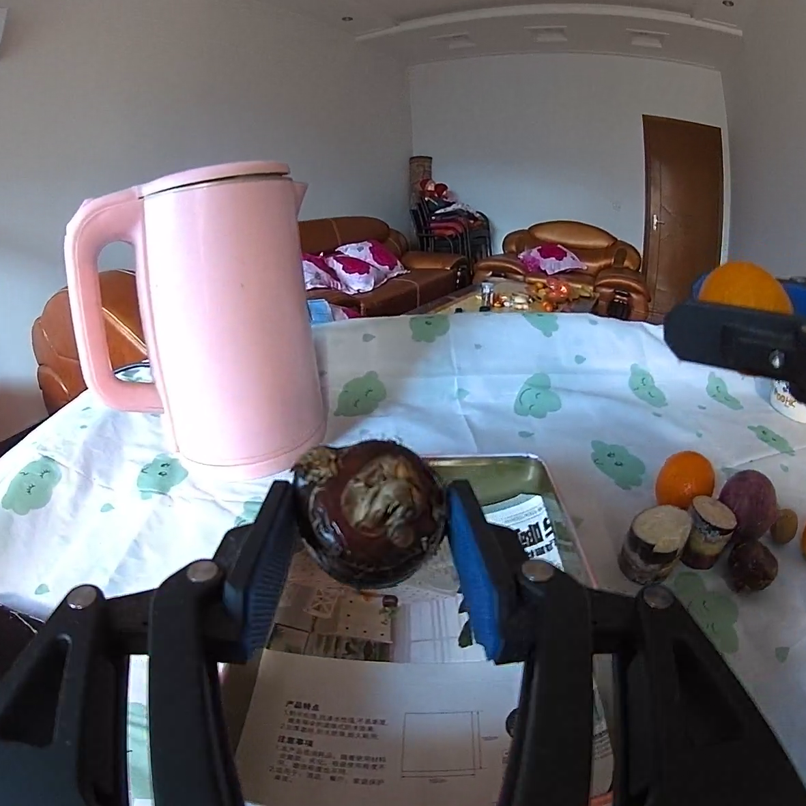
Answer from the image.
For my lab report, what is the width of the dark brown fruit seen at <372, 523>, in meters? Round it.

0.04 meters

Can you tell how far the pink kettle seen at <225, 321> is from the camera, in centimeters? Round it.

27 centimeters

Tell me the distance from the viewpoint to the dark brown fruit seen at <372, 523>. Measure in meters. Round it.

0.10 meters

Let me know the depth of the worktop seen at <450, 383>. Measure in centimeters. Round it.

41 centimeters

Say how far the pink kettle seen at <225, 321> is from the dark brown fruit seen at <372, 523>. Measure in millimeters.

208 millimeters

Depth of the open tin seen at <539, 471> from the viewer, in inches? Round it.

9 inches

